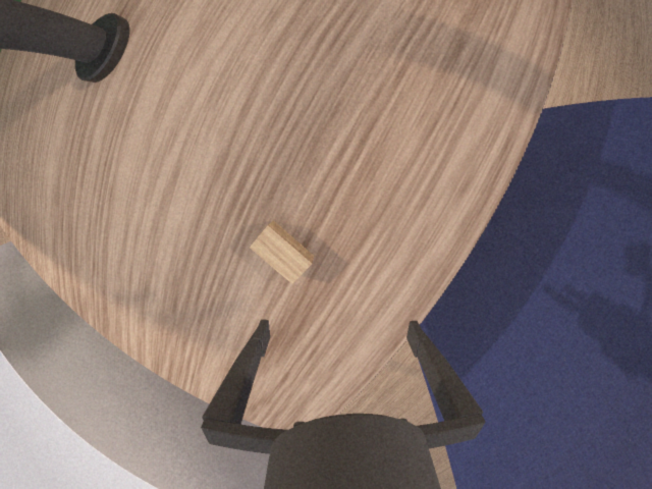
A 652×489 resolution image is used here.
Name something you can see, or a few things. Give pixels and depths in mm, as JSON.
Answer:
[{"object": "block", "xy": [282, 252], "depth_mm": 226}]

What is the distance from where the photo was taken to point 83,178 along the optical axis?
0.760ft

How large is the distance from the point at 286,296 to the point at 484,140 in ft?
0.807

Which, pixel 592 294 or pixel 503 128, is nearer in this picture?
pixel 503 128

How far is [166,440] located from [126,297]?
0.354m

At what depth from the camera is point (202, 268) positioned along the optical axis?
0.257 meters

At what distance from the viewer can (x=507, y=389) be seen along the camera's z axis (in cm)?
39.5

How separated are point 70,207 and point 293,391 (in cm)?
40.1

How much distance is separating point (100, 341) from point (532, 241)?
1109mm

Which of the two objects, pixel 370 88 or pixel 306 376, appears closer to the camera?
pixel 370 88

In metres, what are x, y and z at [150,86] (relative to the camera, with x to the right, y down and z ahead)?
(-0.182, -0.164, 0.198)

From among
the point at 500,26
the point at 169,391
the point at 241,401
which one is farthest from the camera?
the point at 169,391

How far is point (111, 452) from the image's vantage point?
27.3cm

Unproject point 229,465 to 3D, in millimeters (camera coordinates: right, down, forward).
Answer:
(-204, 467, 399)

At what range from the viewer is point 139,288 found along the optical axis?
0.897ft

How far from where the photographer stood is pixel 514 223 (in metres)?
0.609

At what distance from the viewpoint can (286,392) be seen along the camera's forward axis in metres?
0.308

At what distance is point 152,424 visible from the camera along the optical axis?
1.267 feet
